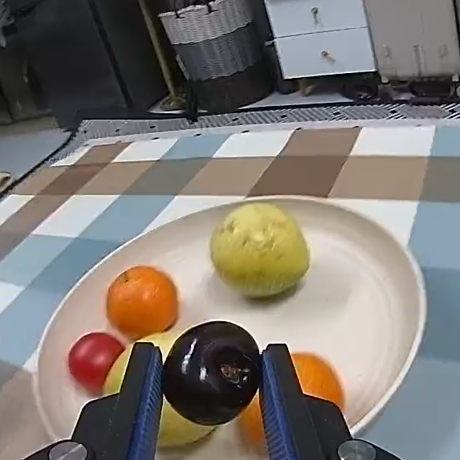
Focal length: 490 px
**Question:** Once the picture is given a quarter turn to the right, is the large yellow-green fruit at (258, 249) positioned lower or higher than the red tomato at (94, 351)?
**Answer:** Lower.

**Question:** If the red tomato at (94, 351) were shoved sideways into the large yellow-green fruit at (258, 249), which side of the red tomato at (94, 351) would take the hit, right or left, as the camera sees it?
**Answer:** Right.

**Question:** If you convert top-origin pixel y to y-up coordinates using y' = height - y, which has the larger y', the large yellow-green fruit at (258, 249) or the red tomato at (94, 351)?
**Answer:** The large yellow-green fruit.

